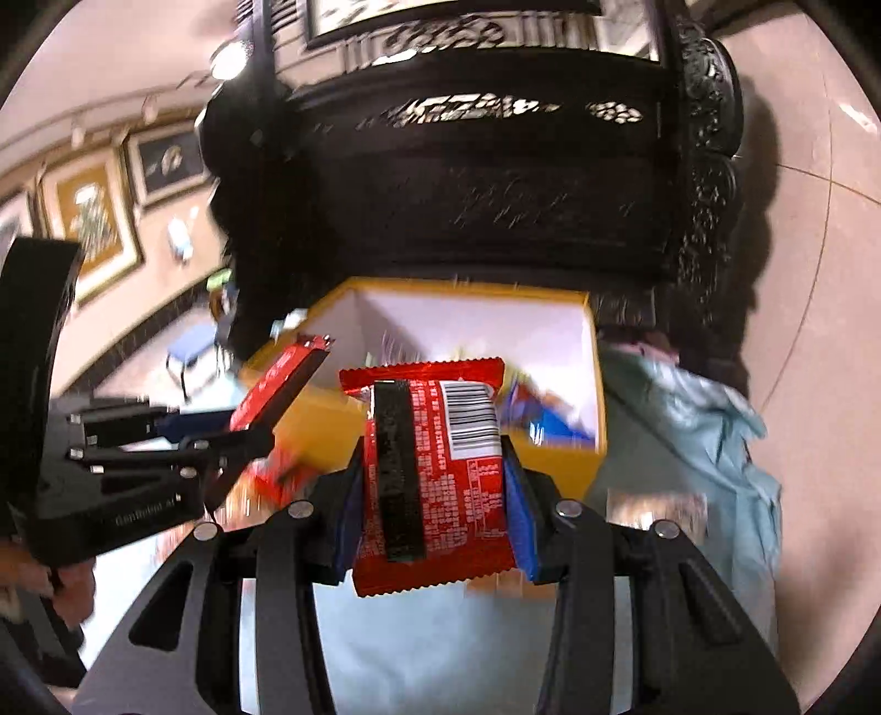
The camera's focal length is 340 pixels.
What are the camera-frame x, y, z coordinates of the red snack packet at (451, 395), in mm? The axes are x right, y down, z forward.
4, 12, 112
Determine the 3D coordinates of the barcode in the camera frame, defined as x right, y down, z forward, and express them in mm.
11, 21, 107
